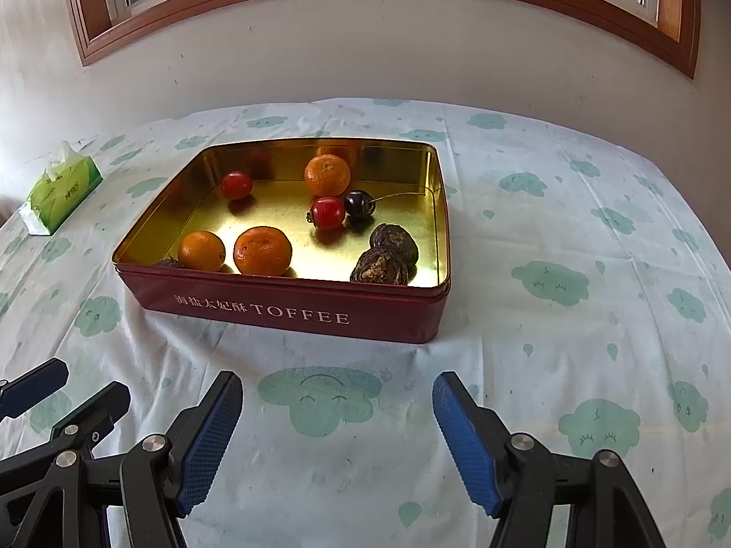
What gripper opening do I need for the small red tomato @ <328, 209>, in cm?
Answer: about 3.1 centimeters
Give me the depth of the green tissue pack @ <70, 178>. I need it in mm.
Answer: about 353 millimeters
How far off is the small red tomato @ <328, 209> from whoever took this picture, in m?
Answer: about 0.259 meters
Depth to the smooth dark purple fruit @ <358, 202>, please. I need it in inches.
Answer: about 10.4 inches
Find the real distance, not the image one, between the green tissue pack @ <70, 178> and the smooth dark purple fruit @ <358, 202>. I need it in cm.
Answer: about 44.1 centimeters
